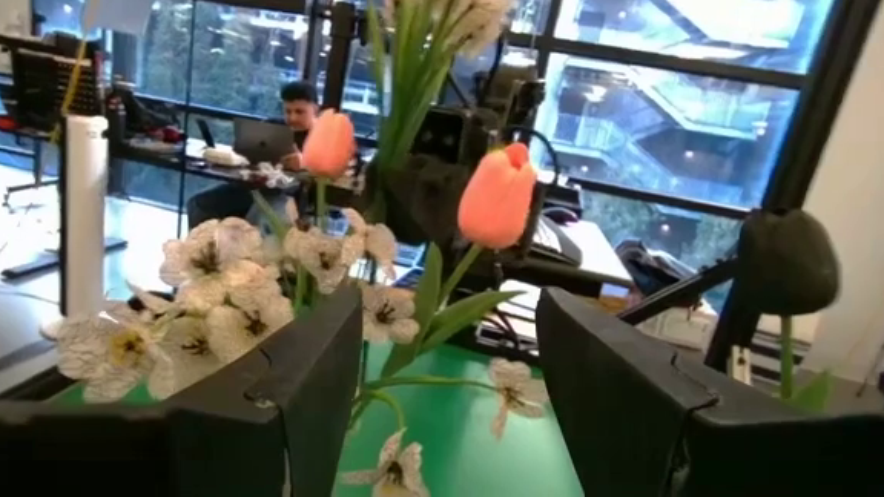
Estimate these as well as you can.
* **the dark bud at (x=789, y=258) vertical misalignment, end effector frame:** down: 26 mm
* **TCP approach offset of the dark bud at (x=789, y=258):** 89 mm
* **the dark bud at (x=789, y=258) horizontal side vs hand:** right
